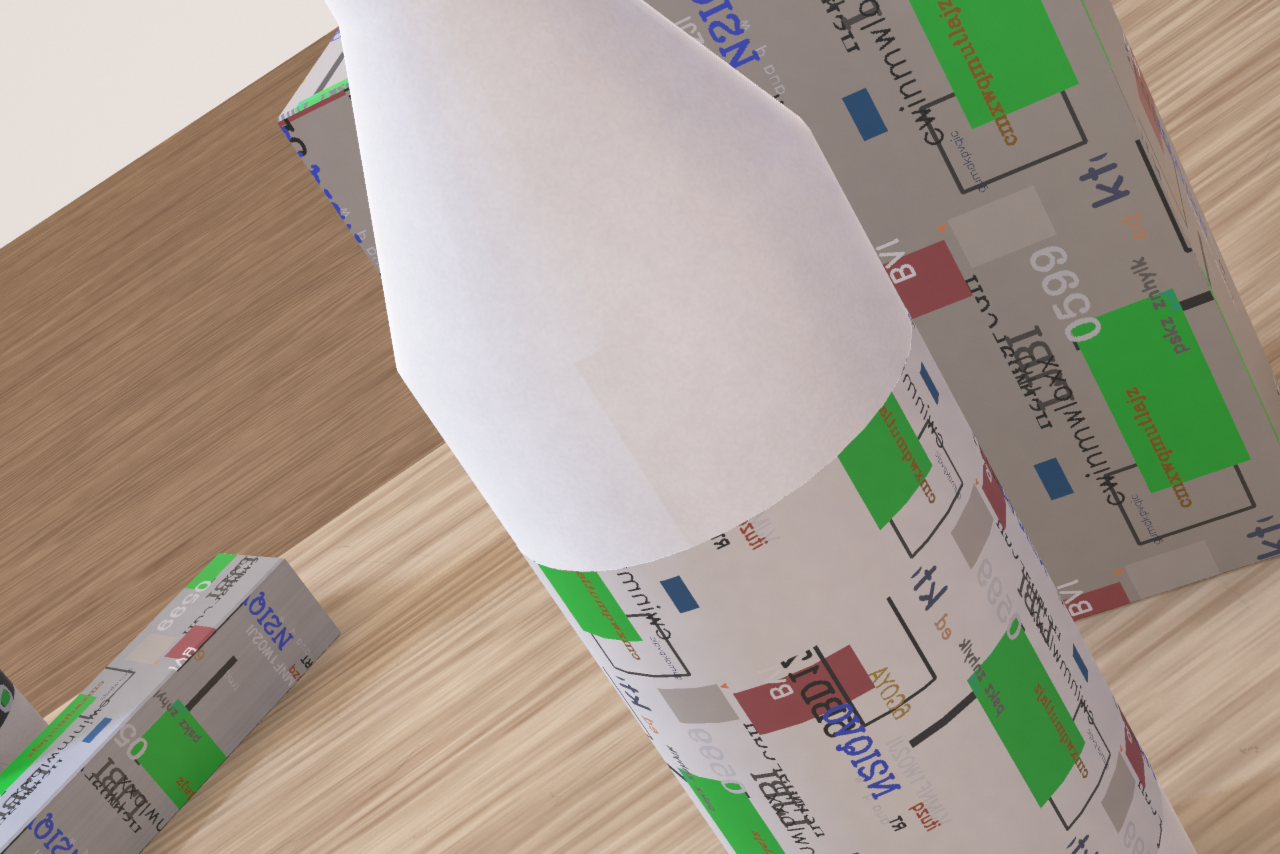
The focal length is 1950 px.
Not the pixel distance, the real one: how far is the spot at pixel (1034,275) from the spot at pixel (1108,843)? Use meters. About 0.138 metres, straight-line.
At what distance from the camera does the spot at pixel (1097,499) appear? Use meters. 0.458 metres, roughly.
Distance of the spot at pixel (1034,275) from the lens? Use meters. 0.428 metres or so.
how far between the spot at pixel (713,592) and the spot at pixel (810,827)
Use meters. The distance is about 0.051 metres.
